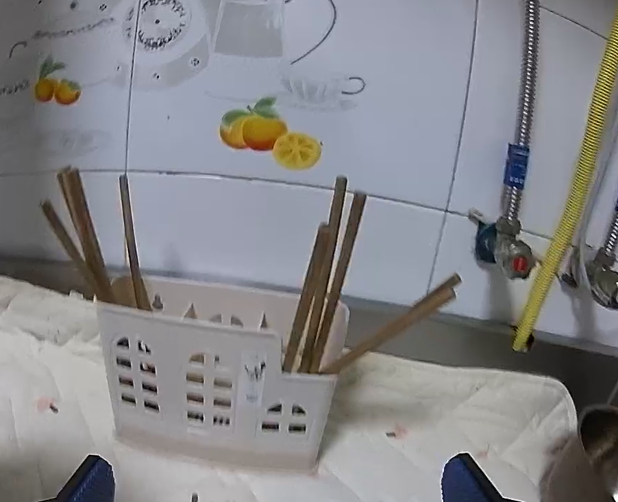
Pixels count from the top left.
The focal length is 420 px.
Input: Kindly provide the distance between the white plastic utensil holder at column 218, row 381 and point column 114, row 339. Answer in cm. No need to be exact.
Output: 9 centimeters
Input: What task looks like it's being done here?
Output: It looks like chopsticks are being sorted or put away in a holder.
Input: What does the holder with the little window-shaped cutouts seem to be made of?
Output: Plastic
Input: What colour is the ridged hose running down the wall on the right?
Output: The ridged hose is yellow.
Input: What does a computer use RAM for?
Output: Short-term working memory
